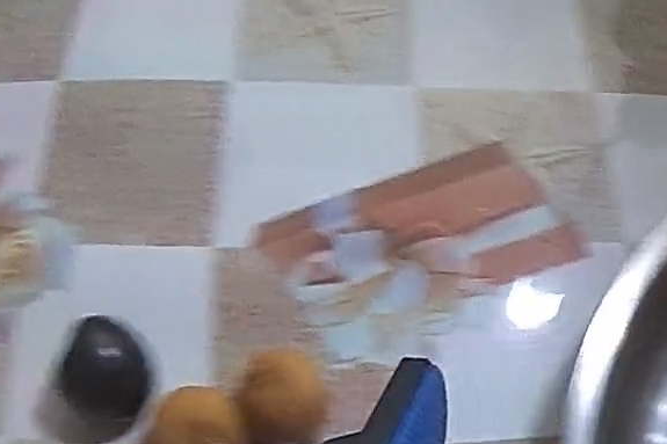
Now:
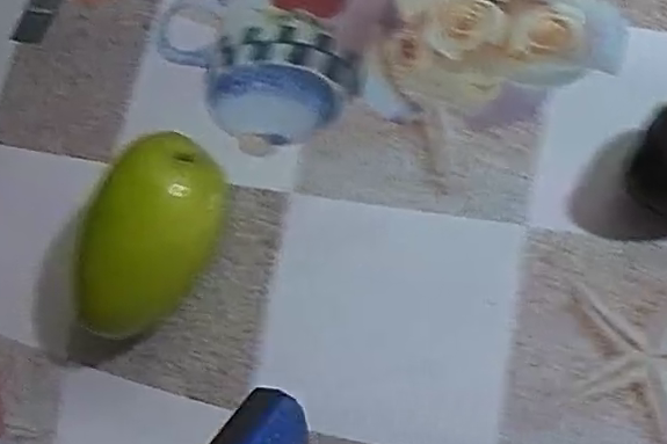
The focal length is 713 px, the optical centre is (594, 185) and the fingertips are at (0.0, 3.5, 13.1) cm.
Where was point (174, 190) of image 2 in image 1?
out of view
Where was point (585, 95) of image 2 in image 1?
[42, 313]
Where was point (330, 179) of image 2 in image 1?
out of view
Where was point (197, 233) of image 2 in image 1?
out of view
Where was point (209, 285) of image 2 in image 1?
out of view
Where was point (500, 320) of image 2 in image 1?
out of view
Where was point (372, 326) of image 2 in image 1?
out of view
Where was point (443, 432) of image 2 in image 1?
out of view
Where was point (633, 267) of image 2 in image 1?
out of view
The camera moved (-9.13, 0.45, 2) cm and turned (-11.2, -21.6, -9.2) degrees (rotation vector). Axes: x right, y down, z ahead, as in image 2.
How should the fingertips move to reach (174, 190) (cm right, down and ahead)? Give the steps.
In image 1: out of view, so can't triangulate
Estimated depth: about 15.3 cm
Right of the camera: about -10.3 cm
Down from the camera: about 0.1 cm
From the fingertips = (right, down, depth) - fingertips = (-10.3, 0.1, 15.3) - (0.0, 3.5, 13.1) = (-10.3, -3.4, 2.2) cm
Between the fingers? no
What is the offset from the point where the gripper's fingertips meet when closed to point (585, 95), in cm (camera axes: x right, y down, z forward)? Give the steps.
In image 1: (42, 313)
Lens distortion: too large to triangulate
Estimated depth: about 19.4 cm
Right of the camera = (x - centre x) * depth / focal length = (585 - 594) * 19.4 / 713 = -0.2 cm
Down from the camera = (y - centre y) * depth / focal length = (95 - 185) * 19.4 / 713 = -2.4 cm
From the fingertips = (right, down, depth) - fingertips = (-0.2, -2.4, 19.4) - (0.0, 3.5, 13.1) = (-0.2, -5.9, 6.3) cm
Between the fingers? no
